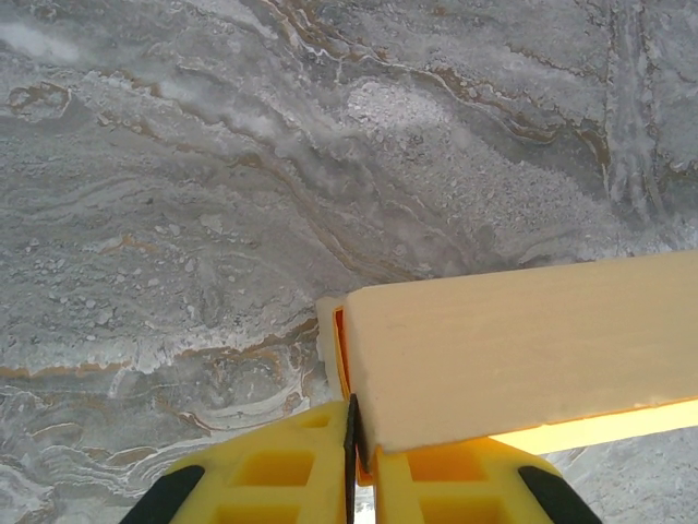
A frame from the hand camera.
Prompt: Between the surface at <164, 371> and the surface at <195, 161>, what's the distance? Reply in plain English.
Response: The real-world distance between the surface at <164, 371> and the surface at <195, 161> is approximately 3.6 inches.

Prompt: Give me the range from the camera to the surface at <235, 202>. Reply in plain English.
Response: Seen from the camera, the surface at <235, 202> lies at a depth of 7.6 inches.

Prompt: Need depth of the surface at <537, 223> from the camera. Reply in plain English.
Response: The surface at <537, 223> sits 9.4 inches from the camera.

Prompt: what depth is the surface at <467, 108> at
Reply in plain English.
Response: The surface at <467, 108> has a depth from the camera of 9.3 inches.

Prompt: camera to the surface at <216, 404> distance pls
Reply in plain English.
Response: From the viewpoint of this photo, the surface at <216, 404> is 7.0 inches away.

